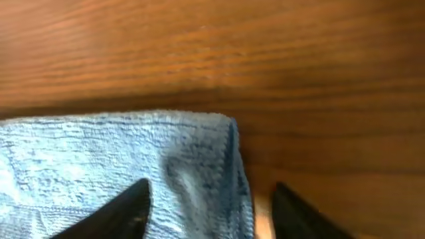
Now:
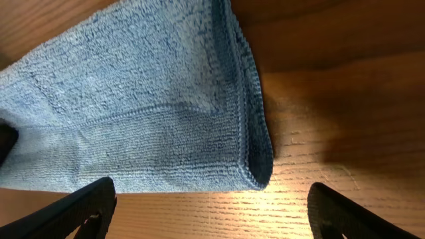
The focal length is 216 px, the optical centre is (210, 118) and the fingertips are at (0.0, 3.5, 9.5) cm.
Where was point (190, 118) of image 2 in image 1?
out of view
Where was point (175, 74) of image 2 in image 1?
[168, 196]
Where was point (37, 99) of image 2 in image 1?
[2, 168]
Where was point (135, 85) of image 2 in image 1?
[121, 189]
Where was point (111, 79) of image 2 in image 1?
[97, 176]
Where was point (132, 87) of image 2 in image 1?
[117, 190]
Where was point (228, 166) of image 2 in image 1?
out of view
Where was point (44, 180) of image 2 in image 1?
out of view
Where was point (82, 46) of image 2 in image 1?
[76, 139]
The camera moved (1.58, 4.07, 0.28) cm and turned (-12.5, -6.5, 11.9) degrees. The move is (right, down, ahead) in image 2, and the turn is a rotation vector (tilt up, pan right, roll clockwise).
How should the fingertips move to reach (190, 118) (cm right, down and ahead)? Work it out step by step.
Match in image 1: out of view, so can't triangulate
Depth ≈ 11.7 cm
Right of the camera = (x - centre x) × depth / focal length = (190 - 210) × 11.7 / 216 = -1.1 cm
Down from the camera = (y - centre y) × depth / focal length = (118 - 118) × 11.7 / 216 = 0.0 cm
From the fingertips = (right, down, depth) - fingertips = (-1.1, 0.0, 11.7) - (0.0, 3.5, 9.5) = (-1.1, -3.5, 2.2) cm
Would the fingertips close on that exact spot? no
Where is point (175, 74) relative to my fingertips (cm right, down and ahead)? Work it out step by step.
Match in image 1: (168, 196)
Lens distortion: small
With the camera's turn undone = (168, 196) rotated by (12.5, 6.5, -11.9) degrees = (206, 150)
Parallax in y = 150 - 74 = 76 px
Pixels from centre = 150 - 118 = 32 px
Depth = (focal length × move down - pixels from centre × move ahead) / parallax = (216 × 4.07 - 32 × 0.28) / 76 = (879.12 - 8.96) / 76 = 870.16 / 76 = 11.4 cm
Right of the camera = (x - centre x) × depth / focal length = (175 - 210) × 11.4 / 216 = -1.8 cm
Down from the camera = (y - centre y) × depth / focal length = (74 - 118) × 11.4 / 216 = -2.3 cm
From the fingertips = (right, down, depth) - fingertips = (-1.8, -2.3, 11.4) - (0.0, 3.5, 9.5) = (-1.8, -5.8, 1.9) cm
Would the fingertips close on that exact spot? no
